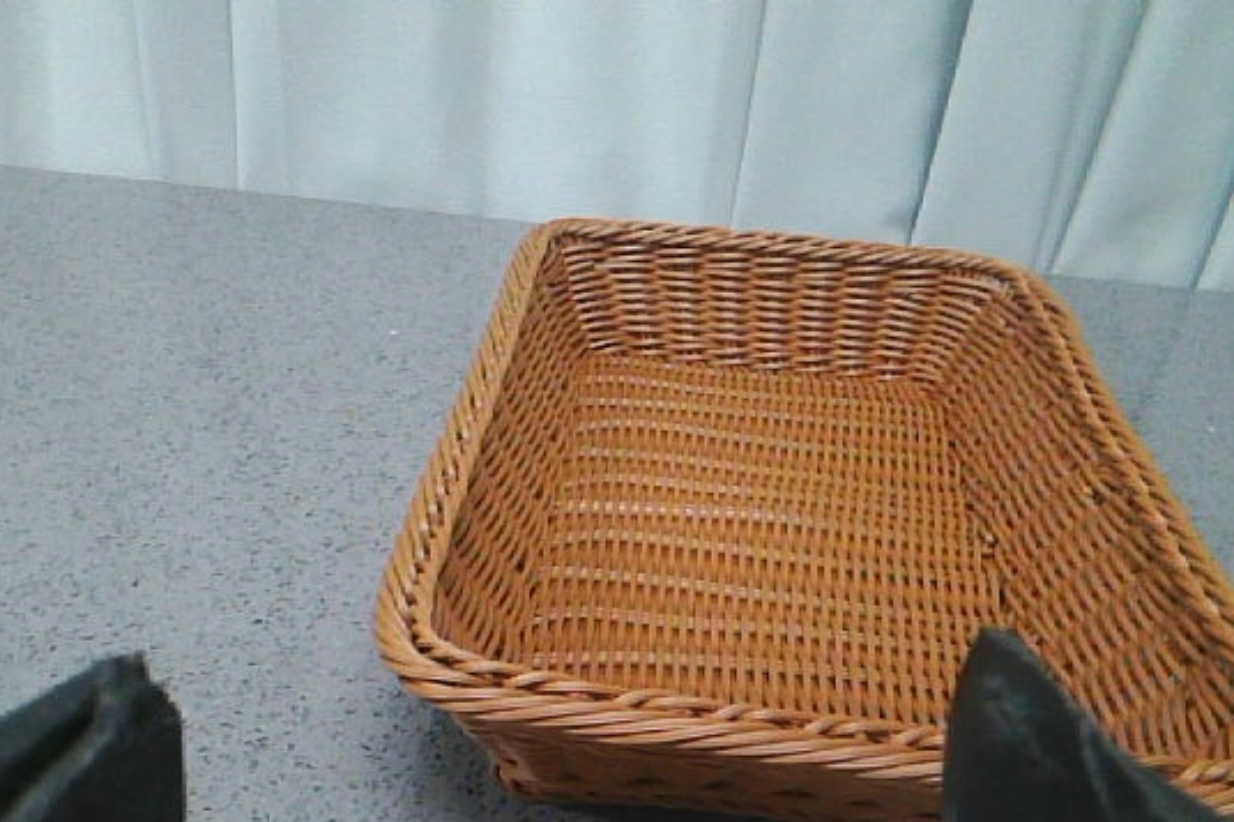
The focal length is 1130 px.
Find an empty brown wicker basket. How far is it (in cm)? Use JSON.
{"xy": [551, 694], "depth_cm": 27.1}
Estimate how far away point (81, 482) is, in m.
0.444
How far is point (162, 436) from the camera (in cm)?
47.6
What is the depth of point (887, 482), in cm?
47.0
